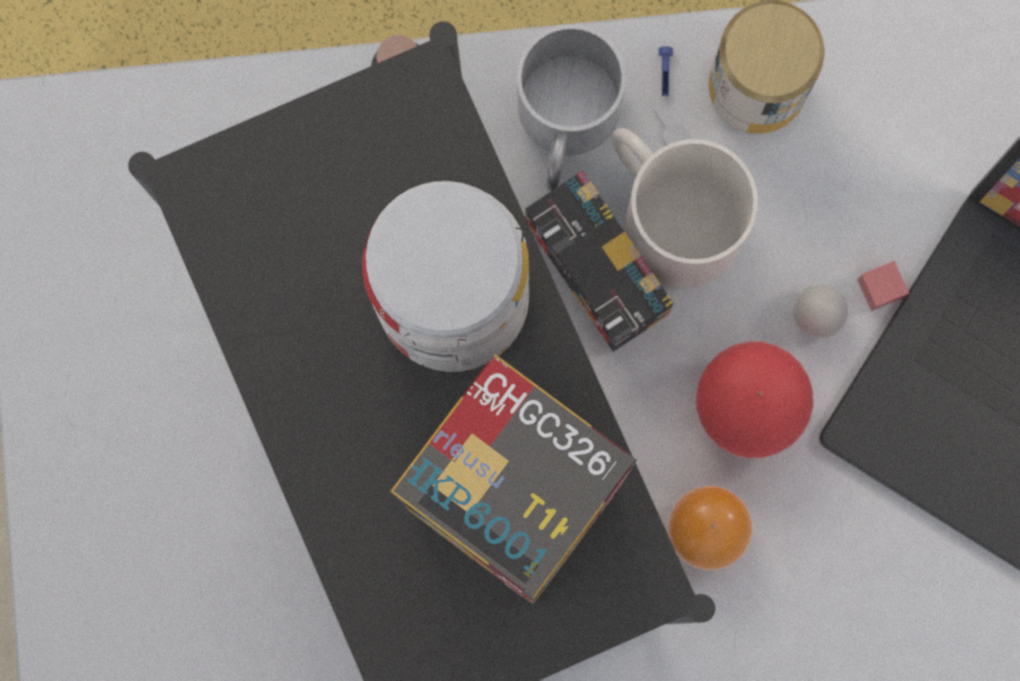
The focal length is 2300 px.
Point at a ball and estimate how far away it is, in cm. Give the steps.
Position in the image: (820, 311)
Endpoints: (793, 310), (847, 310)
Size in the image = 847 - 793 = 54 px
True size ≈ 3.9 cm
Depth = focal length * true size / size in the image = 2300 * 3.9 / 54 = 166.1 cm
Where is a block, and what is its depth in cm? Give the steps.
Position in the image: (882, 285)
Endpoints: (864, 294), (901, 277)
Size in the image = sqrt((901 - 864)^2 + (294 - 277)^2) = 41 px
True size ≈ 3.0 cm
Depth = focal length * true size / size in the image = 2300 * 3.0 / 41 = 168.3 cm
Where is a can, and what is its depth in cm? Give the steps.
Position in the image: (766, 66)
Endpoints: (719, 44), (811, 89)
Size in the image = sqrt((811 - 719)^2 + (89 - 44)^2) = 102 px
True size ≈ 7.2 cm
Depth = focal length * true size / size in the image = 2300 * 7.2 / 102 = 162.4 cm
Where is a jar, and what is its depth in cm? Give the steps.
Position in the image: (448, 275)
Endpoints: (363, 276), (528, 276)
Size in the image = 528 - 363 = 165 px
True size ≈ 7.6 cm
Depth = focal length * true size / size in the image = 2300 * 7.6 / 165 = 105.9 cm
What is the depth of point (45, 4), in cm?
241.2
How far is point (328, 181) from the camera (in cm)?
115.6
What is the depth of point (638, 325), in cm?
163.8
